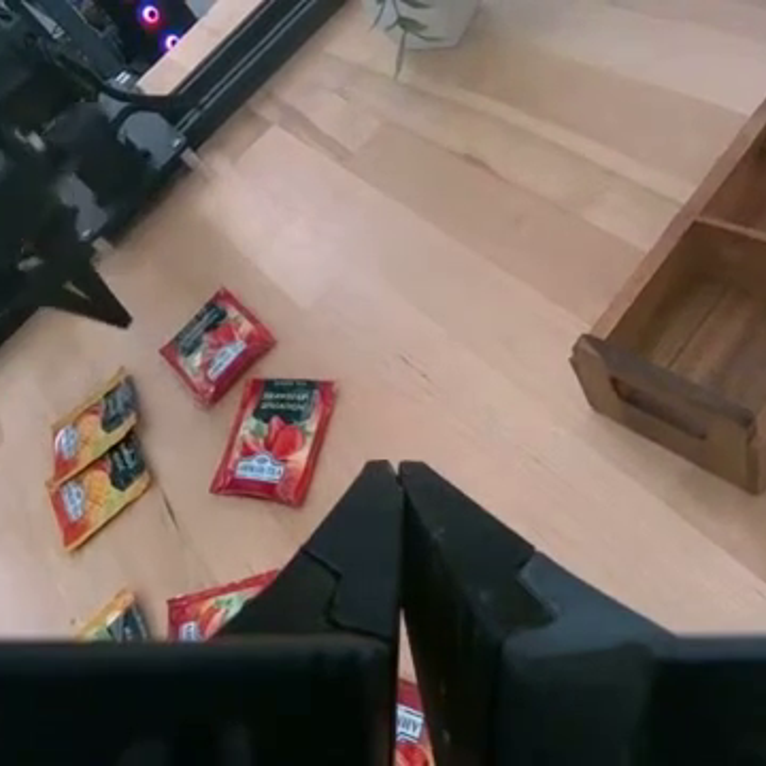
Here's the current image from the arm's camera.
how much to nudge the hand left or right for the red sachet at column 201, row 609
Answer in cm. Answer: My estimate is 8.8 centimeters left.
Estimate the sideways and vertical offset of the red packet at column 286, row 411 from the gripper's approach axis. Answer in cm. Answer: It's 4.5 centimeters left and 10.6 centimeters down in the gripper's frame.
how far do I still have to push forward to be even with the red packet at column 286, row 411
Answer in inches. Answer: Close to 11.0 inches.
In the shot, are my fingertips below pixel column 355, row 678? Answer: No.
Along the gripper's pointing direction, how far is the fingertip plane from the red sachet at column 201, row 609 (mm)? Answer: Close to 209 millimeters.
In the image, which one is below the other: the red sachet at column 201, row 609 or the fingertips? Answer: The red sachet at column 201, row 609 appears below the fingertips in the image.
